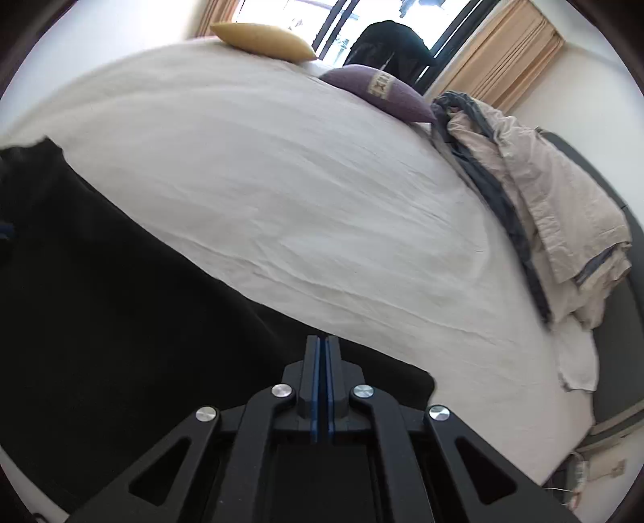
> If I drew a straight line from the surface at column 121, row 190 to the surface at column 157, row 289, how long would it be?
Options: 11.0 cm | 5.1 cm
11.0 cm
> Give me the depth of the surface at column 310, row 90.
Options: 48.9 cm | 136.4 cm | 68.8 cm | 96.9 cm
48.9 cm
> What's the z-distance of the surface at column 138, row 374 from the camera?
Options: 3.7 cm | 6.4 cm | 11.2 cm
11.2 cm
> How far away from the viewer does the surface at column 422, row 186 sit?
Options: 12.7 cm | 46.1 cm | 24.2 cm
46.1 cm
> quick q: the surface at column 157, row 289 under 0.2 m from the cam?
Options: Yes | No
Yes
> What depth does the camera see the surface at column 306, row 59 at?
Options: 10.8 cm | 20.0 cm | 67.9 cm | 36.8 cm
67.9 cm
